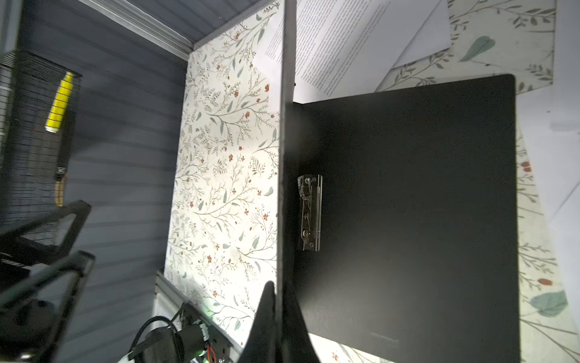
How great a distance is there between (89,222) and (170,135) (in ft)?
1.064

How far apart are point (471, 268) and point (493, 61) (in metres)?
0.211

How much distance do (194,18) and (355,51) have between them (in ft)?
1.725

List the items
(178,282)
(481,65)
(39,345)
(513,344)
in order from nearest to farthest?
(39,345), (513,344), (481,65), (178,282)

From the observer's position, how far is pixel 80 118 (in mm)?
533

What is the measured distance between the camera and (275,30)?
440 millimetres

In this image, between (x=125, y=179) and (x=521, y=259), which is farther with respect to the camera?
(x=125, y=179)

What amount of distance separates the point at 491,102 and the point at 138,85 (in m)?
0.801

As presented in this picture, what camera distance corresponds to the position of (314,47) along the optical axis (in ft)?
1.226

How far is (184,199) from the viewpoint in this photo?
62.5cm

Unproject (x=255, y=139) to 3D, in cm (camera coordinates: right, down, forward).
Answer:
(-5.5, -7.7, 45.1)

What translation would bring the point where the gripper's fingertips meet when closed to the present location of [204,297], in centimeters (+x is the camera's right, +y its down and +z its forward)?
(-19.3, 23.9, 42.6)

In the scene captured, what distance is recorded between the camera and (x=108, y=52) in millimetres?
568

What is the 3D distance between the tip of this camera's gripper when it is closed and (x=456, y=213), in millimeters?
226

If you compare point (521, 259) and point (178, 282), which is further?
point (178, 282)

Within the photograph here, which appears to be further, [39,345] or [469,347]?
[469,347]

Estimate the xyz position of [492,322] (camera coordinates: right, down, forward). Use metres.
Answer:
(0.206, 0.132, 0.197)

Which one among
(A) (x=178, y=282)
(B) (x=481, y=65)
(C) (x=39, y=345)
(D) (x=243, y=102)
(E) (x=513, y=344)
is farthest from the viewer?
(A) (x=178, y=282)

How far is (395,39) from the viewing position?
0.946 ft

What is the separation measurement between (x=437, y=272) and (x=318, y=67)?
33.2 cm

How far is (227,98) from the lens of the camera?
1.734 feet

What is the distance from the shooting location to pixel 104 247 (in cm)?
58.9

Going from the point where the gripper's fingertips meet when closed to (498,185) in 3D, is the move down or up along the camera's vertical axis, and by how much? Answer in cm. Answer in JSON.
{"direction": "up", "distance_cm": 4.2}

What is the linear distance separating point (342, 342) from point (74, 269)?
29.8 centimetres

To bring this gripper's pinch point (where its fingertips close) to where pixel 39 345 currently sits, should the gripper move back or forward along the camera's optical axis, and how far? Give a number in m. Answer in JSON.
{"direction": "forward", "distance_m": 0.055}

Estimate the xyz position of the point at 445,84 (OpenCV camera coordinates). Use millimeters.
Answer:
(194, -102, 239)

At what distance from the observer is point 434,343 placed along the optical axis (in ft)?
0.714
